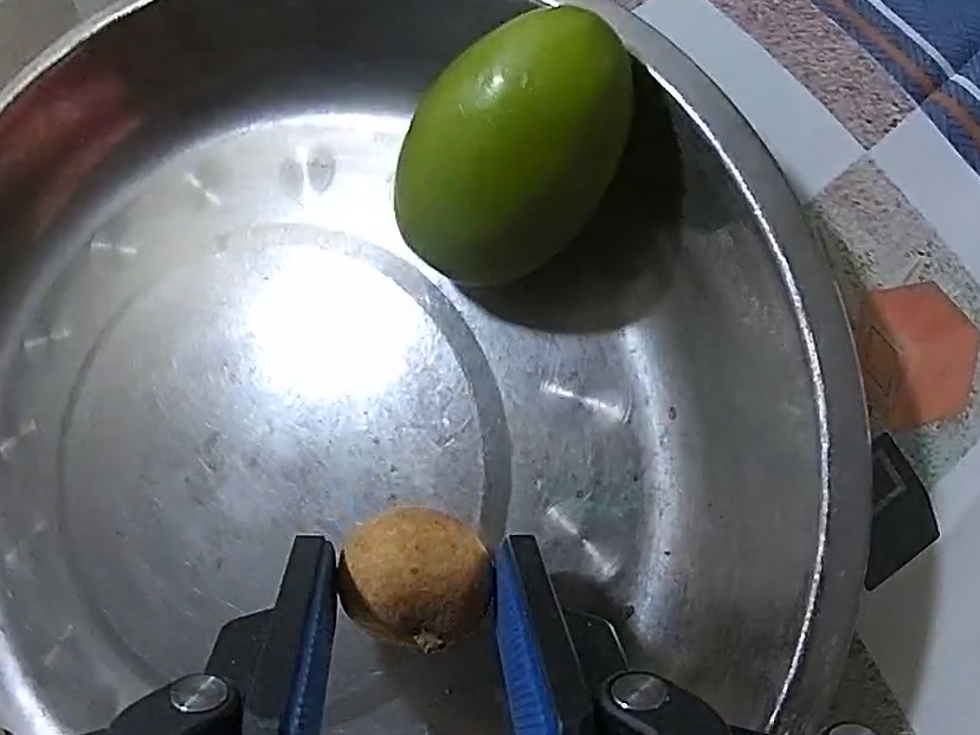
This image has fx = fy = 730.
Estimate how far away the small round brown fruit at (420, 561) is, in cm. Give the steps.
Real size: about 2.3 cm
Opposite edges: (397, 643), (435, 511)
Size in pixels = sqrt((435 - 397)^2 + (643 - 511)^2) = 137 px
Distance = focal length * real size / size in pixels = 730 * 2.3 / 137 = 12.3 cm
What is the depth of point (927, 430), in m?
0.117
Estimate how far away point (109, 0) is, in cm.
20.6
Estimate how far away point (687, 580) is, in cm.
12.1
